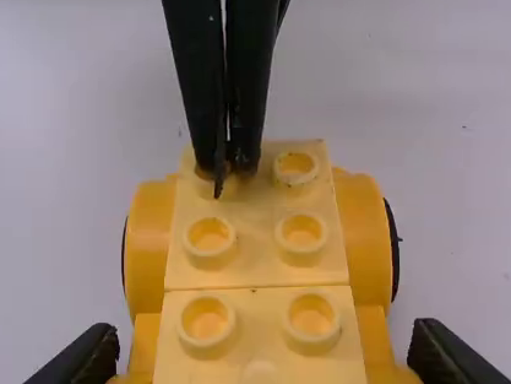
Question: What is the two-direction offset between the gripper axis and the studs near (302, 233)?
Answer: Right: 0.2 inches / up: 0.9 inches

